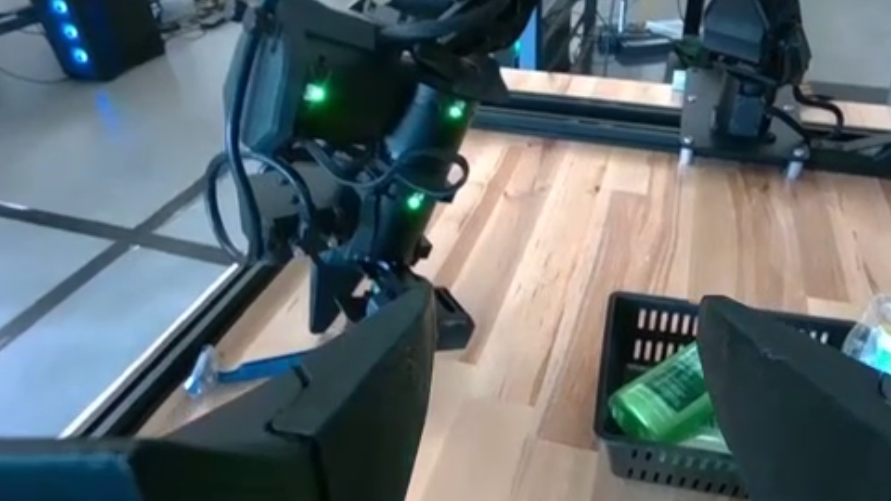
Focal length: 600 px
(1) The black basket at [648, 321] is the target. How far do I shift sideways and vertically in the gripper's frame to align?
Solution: right: 7.6 cm; down: 13.6 cm
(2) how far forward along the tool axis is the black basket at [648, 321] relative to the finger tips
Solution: 24.8 cm
